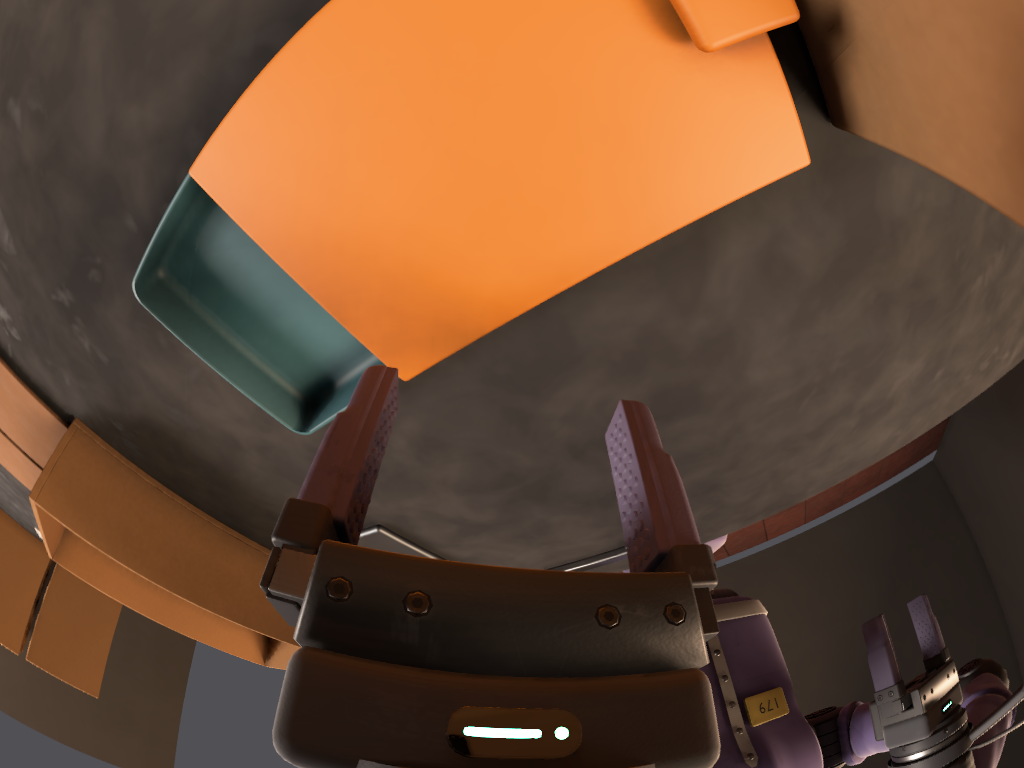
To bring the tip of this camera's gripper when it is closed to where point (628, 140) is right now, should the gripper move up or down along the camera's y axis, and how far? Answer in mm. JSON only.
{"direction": "up", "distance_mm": 74}

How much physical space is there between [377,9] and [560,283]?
100 millimetres

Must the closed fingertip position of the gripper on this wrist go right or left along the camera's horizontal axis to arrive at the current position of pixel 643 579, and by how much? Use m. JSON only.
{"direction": "right", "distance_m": 0.025}

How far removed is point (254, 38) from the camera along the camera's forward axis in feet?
0.321

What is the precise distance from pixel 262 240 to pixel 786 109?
171 millimetres

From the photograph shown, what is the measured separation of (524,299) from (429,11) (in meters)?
0.094

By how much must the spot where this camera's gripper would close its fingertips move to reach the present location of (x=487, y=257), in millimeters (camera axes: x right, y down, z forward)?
(-6, -45, -6)

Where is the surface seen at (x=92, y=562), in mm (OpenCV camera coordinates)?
(-810, 345, 453)

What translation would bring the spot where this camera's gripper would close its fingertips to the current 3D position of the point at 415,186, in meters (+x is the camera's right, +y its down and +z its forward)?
(-0.026, -0.063, -0.022)

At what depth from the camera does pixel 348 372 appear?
0.211 meters

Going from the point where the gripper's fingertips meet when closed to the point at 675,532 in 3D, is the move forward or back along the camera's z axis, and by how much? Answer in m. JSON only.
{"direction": "back", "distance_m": 0.042}

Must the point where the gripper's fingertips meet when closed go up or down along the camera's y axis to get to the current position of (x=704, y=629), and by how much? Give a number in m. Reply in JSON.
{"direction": "down", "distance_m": 0.045}

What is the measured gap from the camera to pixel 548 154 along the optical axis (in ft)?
0.336

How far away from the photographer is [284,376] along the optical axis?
0.695 ft

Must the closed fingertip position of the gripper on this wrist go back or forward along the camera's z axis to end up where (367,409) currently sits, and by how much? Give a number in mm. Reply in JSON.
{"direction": "back", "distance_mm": 25}

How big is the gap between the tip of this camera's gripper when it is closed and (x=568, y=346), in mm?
85

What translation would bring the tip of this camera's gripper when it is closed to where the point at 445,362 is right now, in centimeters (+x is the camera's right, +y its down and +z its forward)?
(-3.3, -1.7, 8.2)

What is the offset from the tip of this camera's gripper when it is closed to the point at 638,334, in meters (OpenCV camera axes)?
(0.065, -0.031, 0.071)

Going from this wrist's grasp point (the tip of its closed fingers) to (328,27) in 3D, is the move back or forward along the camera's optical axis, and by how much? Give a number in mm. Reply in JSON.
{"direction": "back", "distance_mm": 57}

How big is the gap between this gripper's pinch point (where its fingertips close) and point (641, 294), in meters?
0.096
